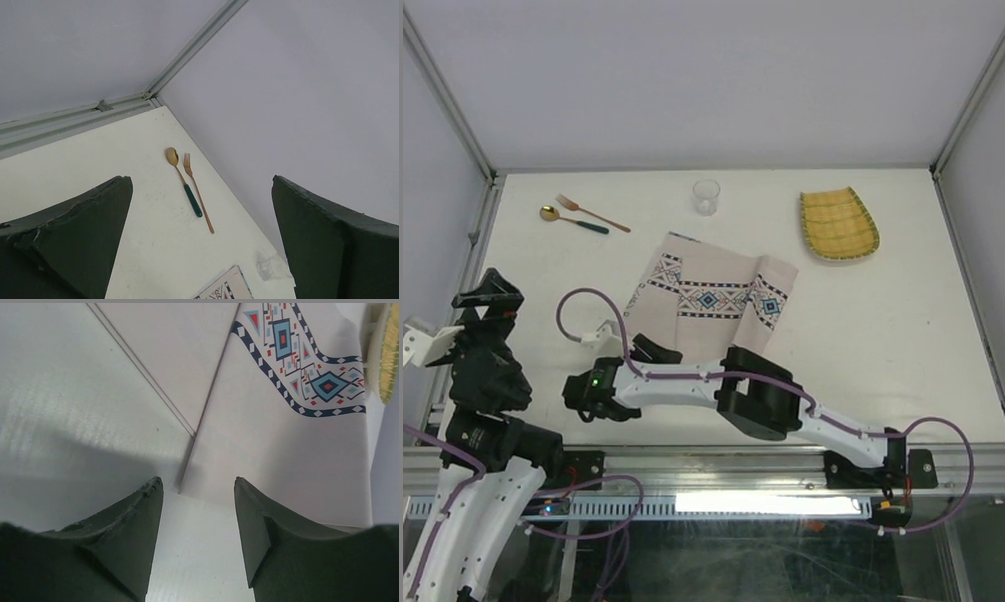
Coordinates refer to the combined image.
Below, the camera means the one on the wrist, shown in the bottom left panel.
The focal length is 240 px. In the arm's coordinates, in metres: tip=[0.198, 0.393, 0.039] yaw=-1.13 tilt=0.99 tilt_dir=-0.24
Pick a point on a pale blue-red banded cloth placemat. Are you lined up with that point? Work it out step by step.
Pale blue-red banded cloth placemat: at (293, 446)
Spot straight below the gripper: (178, 477)
Error right in the image ~ 0.151 m
Error up in the image ~ 0.007 m
Image right, in the arm's axes = (cos(yaw), sin(yaw)) = (cos(-1.13), sin(-1.13)) = (0.427, -0.904)
Image up, in the arm's axes = (-sin(yaw), cos(yaw)) = (0.904, 0.427)
Move = error right * image right + error up * image up = 0.151 * (0.427, -0.904) + 0.007 * (0.904, 0.427) = (0.071, -0.134) m
Goal = tip + move = (0.198, 0.393) + (0.071, -0.134) = (0.269, 0.259) m
Length of the move = sqrt(0.071**2 + (-0.134)**2) = 0.152 m
Lined up (within 0.02 m)? 0.152 >= 0.02, so no
